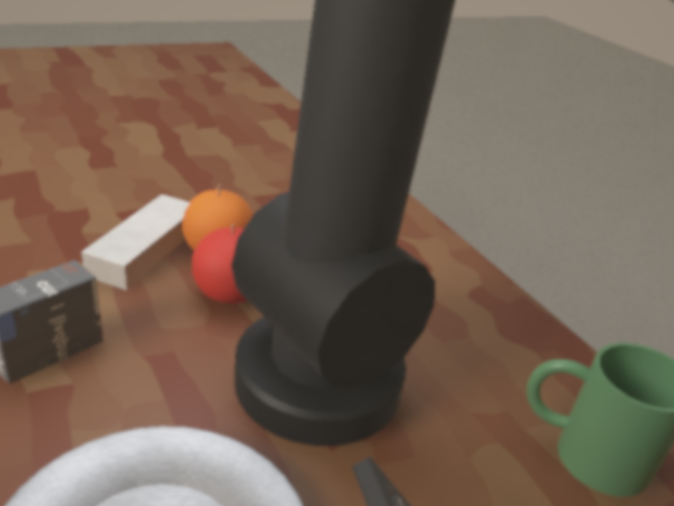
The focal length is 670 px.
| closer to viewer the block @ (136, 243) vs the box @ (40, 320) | The box. |
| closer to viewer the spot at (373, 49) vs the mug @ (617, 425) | The spot at (373, 49). |
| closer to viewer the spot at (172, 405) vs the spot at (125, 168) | The spot at (172, 405). |
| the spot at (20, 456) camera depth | 0.45 m. |
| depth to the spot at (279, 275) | 0.45 m. |
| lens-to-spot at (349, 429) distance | 0.48 m. |
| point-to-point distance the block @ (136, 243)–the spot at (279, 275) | 0.25 m. |
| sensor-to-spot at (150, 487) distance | 0.43 m. |
